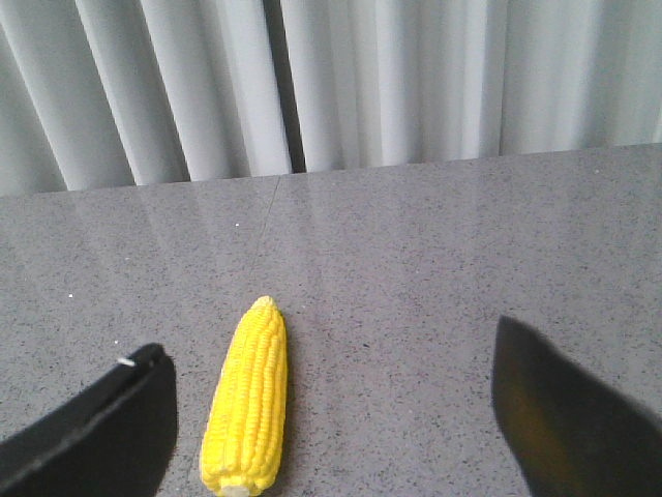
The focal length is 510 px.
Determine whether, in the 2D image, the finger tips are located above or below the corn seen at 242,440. above
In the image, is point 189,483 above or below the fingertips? below
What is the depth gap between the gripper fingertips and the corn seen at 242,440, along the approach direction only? about 6.1in
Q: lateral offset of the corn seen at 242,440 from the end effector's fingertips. 2.2in left
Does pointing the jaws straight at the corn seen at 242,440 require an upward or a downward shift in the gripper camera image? down
